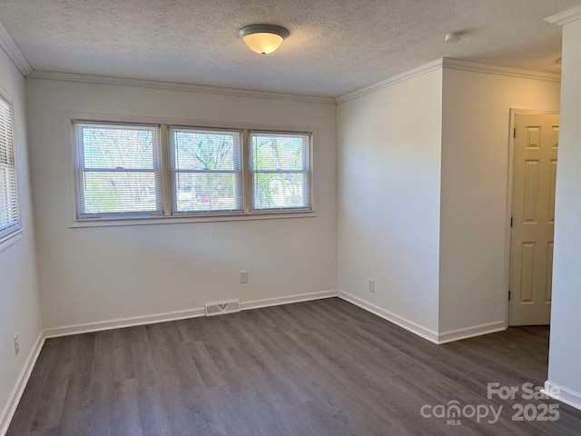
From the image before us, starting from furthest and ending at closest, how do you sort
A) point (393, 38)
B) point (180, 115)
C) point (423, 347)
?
point (180, 115), point (423, 347), point (393, 38)

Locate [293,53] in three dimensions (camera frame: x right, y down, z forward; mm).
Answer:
(25, -1295, 3045)

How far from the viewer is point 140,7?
2.22 metres

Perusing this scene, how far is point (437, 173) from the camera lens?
10.9ft

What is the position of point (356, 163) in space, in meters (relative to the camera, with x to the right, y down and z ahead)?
(0.75, -0.61, 4.41)

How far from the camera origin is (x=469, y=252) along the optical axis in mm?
3451

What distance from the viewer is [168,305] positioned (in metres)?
4.06

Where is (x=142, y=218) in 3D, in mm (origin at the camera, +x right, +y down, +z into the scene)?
(-1482, 5, 3893)

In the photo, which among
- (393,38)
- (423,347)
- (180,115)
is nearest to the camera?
(393,38)

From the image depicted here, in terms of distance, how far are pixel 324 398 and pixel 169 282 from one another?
86.1 inches

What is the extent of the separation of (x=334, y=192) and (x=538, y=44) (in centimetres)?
251

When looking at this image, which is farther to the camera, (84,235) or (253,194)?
(253,194)

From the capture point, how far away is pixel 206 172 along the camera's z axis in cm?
416

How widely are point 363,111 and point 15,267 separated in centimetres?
346

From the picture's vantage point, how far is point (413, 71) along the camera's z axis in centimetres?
349

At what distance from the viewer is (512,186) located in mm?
3555

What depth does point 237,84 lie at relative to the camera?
13.0 ft

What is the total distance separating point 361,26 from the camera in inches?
99.7

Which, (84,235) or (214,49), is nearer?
(214,49)

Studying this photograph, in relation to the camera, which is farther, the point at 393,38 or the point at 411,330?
the point at 411,330

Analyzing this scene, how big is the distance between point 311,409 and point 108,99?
3.25 meters

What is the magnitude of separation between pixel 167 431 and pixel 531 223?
3496mm

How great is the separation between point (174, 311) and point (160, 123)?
1946 millimetres
